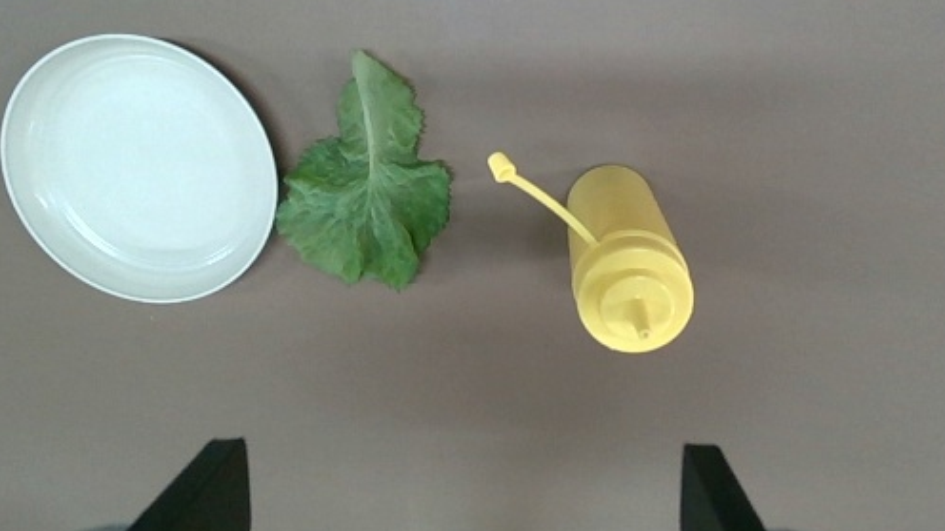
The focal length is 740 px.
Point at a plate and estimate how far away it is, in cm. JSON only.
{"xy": [141, 177], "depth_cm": 54.2}
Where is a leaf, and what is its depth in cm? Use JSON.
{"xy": [366, 206], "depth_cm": 52.3}
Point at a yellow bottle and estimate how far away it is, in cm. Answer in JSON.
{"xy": [633, 288], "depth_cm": 37.2}
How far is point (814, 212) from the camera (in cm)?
53.7
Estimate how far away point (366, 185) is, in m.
0.520
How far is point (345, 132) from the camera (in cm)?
52.3
